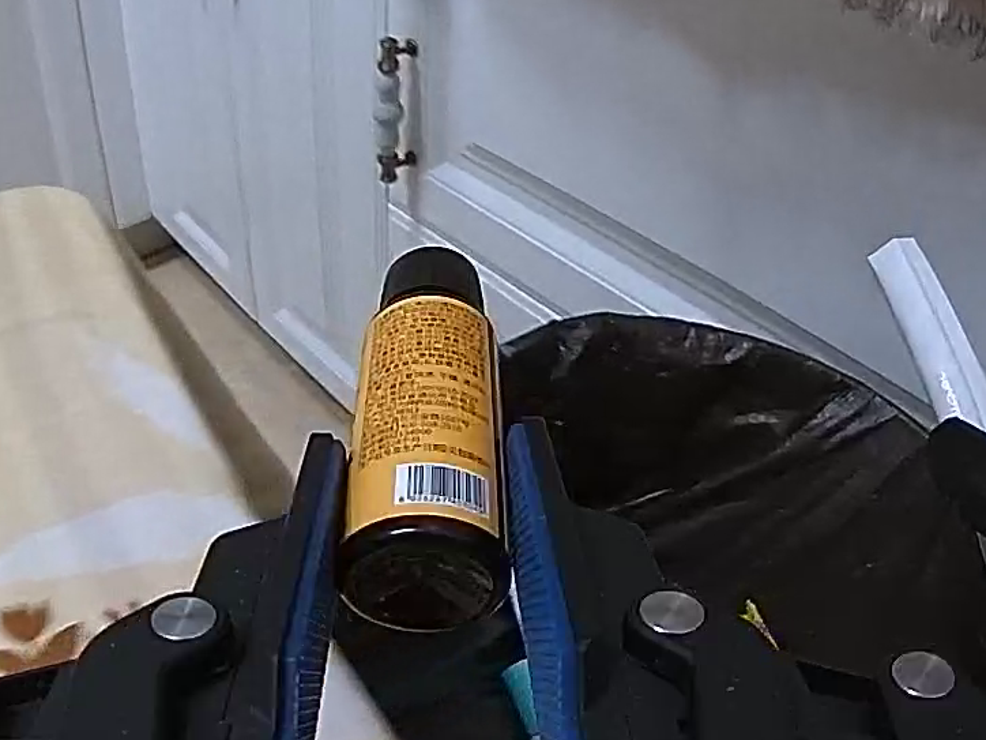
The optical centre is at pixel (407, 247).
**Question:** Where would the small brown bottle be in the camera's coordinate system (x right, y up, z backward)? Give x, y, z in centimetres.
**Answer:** (0.0, -2.3, -11.6)

